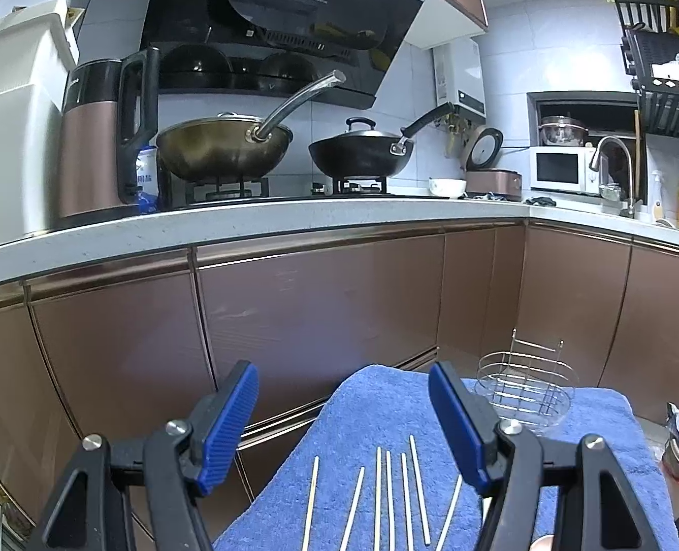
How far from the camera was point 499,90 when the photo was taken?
1.455 meters

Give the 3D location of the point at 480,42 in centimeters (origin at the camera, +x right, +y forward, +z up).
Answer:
(90.2, 143.9, 151.9)

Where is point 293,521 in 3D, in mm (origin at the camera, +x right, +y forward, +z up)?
(-56, 282, -291)

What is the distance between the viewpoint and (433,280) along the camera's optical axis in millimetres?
727

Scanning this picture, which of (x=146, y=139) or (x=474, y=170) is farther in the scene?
(x=474, y=170)

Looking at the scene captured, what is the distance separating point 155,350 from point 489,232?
35.40 inches

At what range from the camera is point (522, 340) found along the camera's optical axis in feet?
3.763

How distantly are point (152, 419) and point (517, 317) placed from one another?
4.263 ft

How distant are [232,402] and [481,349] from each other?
1.072 metres

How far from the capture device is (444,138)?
59.62 inches

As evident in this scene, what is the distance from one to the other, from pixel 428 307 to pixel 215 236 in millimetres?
527

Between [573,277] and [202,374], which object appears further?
[573,277]

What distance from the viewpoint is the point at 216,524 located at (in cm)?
47.9

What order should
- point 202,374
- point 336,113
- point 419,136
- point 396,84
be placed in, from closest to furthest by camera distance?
point 202,374, point 336,113, point 396,84, point 419,136

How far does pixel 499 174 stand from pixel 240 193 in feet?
4.289

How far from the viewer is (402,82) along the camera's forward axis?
129.2cm

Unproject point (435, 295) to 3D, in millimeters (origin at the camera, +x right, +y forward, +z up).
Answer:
(240, 750, -49)

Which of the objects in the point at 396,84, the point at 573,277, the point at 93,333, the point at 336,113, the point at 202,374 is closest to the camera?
the point at 93,333

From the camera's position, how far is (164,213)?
355mm

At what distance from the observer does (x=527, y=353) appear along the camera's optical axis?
3.699 ft

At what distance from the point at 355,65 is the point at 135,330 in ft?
3.568

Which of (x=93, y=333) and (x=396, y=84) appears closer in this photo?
(x=93, y=333)

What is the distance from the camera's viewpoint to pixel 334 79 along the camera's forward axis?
411 mm
